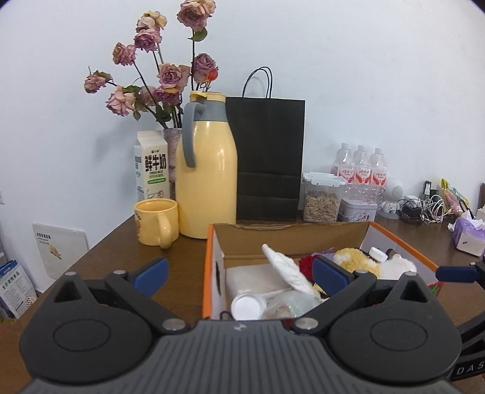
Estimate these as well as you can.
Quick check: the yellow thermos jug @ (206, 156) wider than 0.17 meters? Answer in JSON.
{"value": false}
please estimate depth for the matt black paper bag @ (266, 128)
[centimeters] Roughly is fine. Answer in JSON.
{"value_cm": 56}
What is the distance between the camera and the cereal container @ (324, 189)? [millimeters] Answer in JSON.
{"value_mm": 567}
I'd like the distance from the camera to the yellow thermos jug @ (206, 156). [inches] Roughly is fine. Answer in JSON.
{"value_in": 17}
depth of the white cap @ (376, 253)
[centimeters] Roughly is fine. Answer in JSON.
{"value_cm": 27}
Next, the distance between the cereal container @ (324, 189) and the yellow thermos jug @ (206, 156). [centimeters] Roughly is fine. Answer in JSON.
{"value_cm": 32}
